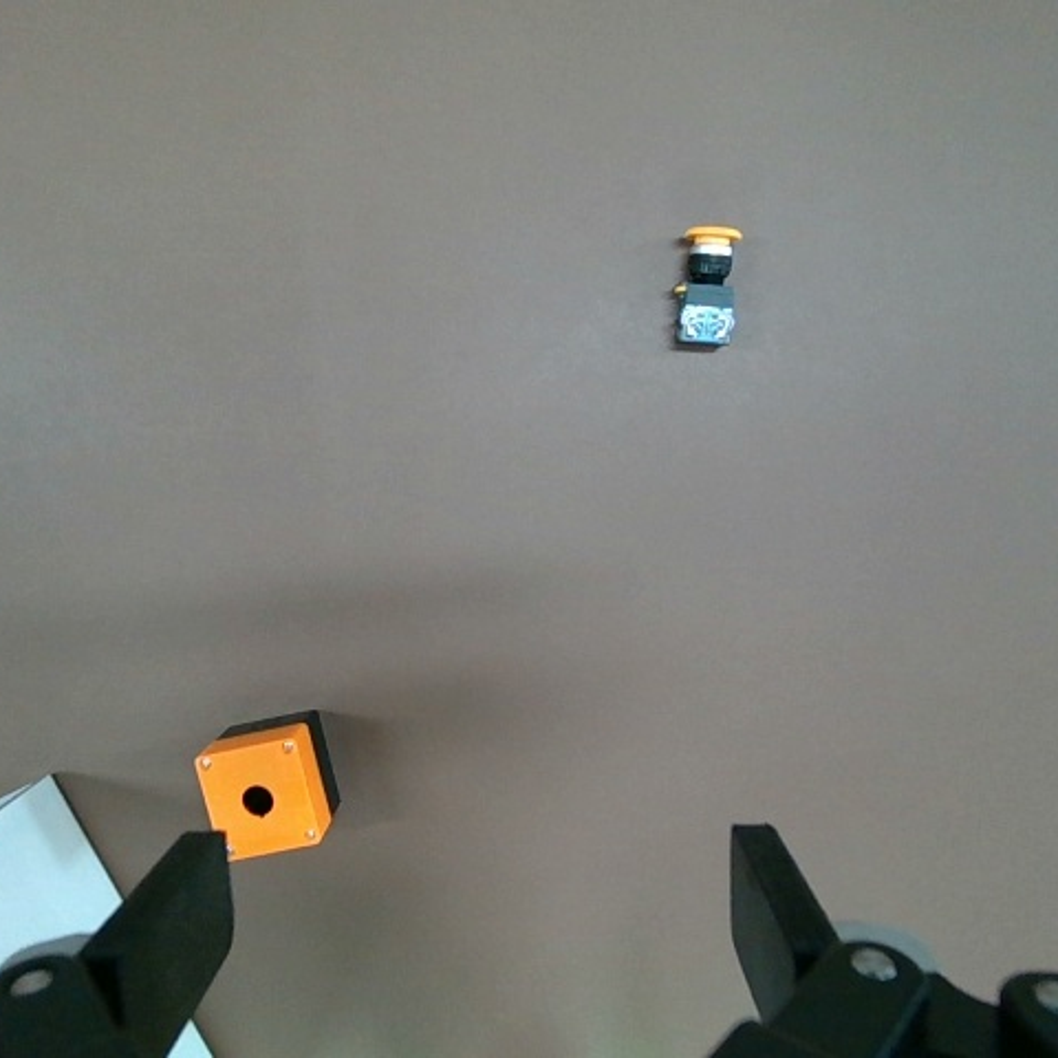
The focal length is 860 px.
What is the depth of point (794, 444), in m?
0.613
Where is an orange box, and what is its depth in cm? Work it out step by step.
Position in the image: (263, 776)
Edge pixels: (205, 801), (332, 771)
Apparent size = sqrt((332 - 205)^2 + (801 - 771)^2) = 130 px
True size: about 8.7 cm
Distance = focal length * true size / apparent size = 860 * 8.7 / 130 = 57.6 cm
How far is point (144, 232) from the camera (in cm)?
59.8
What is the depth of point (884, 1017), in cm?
9.5
